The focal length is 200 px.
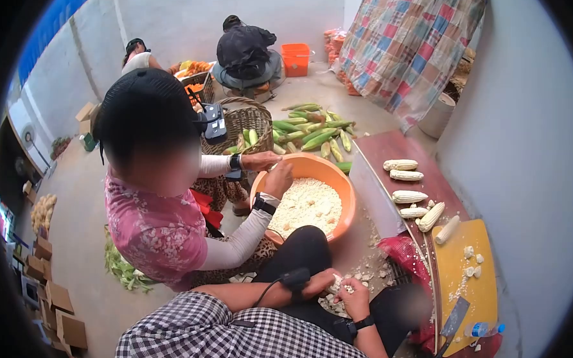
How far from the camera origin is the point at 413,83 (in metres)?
0.863

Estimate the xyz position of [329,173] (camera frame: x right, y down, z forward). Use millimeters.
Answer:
(231, -31, 1043)

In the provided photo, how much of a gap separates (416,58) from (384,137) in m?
0.544

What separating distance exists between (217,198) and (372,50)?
1254 millimetres

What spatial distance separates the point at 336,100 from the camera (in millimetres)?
1763

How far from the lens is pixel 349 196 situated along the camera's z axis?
91.6 cm

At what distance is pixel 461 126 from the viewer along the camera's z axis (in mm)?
728

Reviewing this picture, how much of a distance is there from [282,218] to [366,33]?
1340mm

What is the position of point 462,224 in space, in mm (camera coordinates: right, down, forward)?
(803, 208, 611)

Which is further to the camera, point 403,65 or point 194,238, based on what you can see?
point 403,65

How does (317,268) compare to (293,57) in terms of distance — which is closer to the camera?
(317,268)

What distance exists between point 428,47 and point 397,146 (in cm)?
63.5

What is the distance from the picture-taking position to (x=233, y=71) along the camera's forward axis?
1.521 meters

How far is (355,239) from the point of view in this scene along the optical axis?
94.8cm

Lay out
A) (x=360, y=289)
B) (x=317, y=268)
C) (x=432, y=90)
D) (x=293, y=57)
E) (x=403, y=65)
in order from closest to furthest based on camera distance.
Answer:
(x=360, y=289), (x=317, y=268), (x=432, y=90), (x=403, y=65), (x=293, y=57)

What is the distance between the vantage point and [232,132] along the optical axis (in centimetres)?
135.1

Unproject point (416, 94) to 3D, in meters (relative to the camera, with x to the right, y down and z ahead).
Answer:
(0.732, -0.482, 0.862)

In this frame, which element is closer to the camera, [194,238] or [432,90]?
[194,238]

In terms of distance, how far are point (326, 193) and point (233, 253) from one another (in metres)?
0.715

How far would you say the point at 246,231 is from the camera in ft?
1.608

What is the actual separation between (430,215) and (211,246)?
0.814 metres

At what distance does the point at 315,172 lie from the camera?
1.114 metres

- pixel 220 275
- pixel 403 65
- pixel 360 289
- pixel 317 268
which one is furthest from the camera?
pixel 403 65
